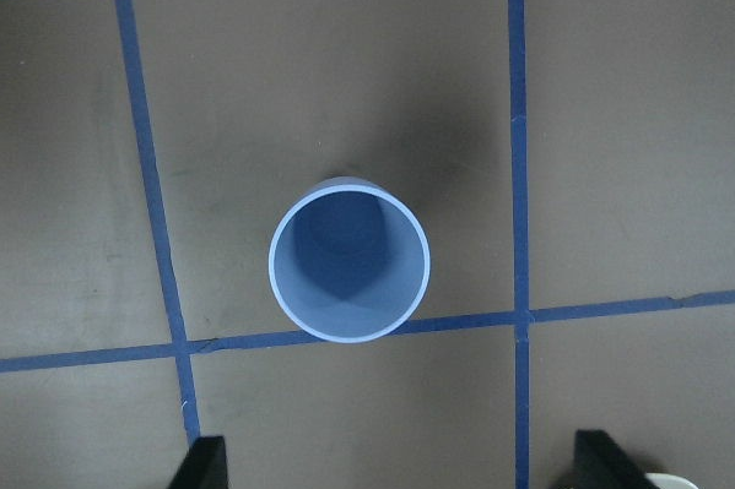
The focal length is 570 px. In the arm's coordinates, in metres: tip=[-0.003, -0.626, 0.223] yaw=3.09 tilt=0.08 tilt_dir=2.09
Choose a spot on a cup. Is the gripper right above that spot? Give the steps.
Cup: pixel (350, 260)
Where the gripper would land: (361, 279)
Gap right in the picture ≈ -0.005 m
Gap up in the picture ≈ 0.006 m
Picture right, in the arm's axes = (cos(yaw), sin(yaw)) = (cos(3.09), sin(3.09)) = (-0.999, 0.052)
Picture up, in the arm's axes = (-sin(yaw), cos(yaw)) = (-0.052, -0.999)
Move = gap right × picture right + gap up × picture up = -0.005 × (-0.999, 0.052) + 0.006 × (-0.052, -0.999) = (0.005, -0.006) m
Target = tip + move = (-0.003, -0.626) + (0.005, -0.006) = (0.002, -0.632) m
Distance to move = √(0.005² + (-0.006)²) = 0.008 m
Lined up (within 0.02 m)? 0.008 < 0.02, so yes
